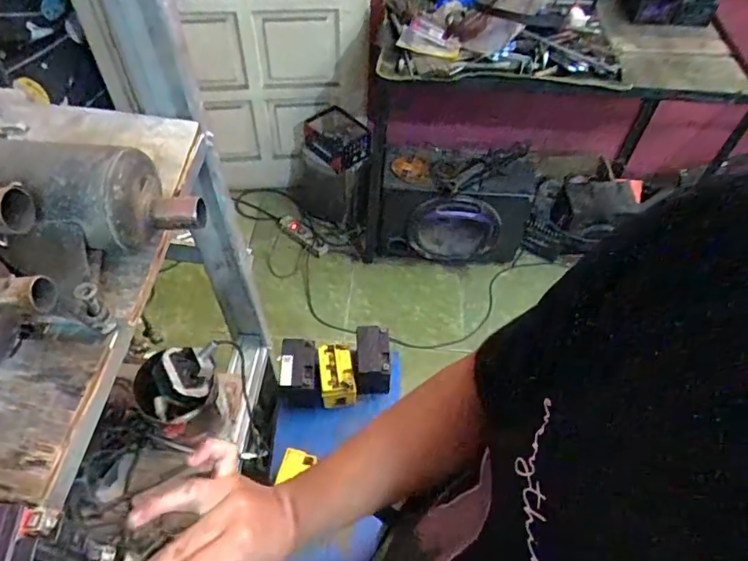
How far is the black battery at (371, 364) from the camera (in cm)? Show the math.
Edge pixels: (371, 325), (374, 394)
Real size ≈ 14.5 cm
Apparent size = √((374 - 371)² + (394 - 325)²) = 69 px
Focal length ≈ 540 px
Depth = focal length × real size / apparent size = 540 × 14.5 / 69 = 113.5 cm
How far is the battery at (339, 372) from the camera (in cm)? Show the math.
Edge pixels: (334, 343), (340, 406)
Real size ≈ 13.3 cm
Apparent size = √((340 - 334)² + (406 - 343)²) = 63 px
Depth = focal length × real size / apparent size = 540 × 13.3 / 63 = 114.0 cm
